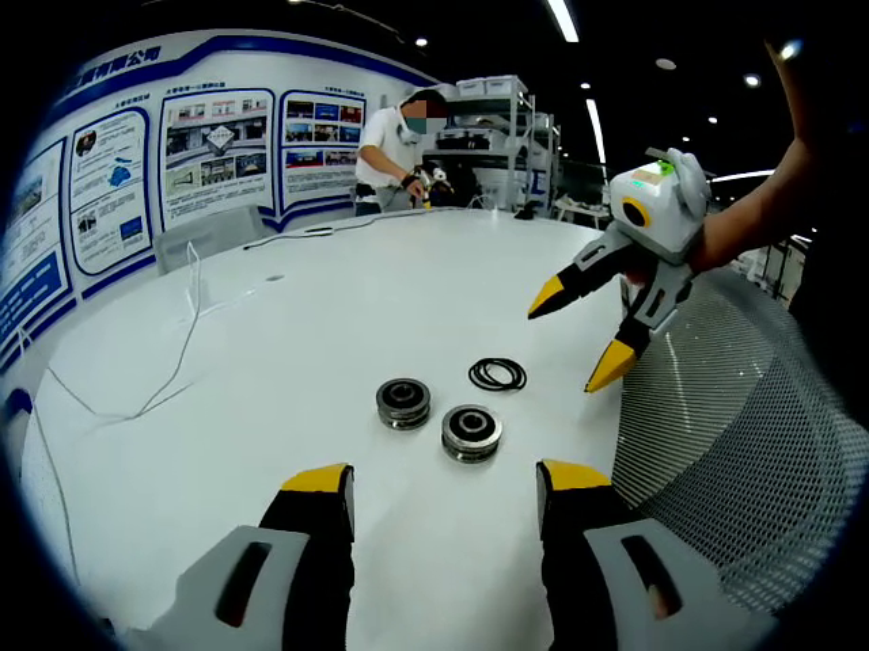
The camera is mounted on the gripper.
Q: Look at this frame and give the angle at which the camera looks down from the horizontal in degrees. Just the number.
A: 29
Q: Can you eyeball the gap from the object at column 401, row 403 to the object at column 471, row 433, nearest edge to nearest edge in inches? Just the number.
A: 0.7
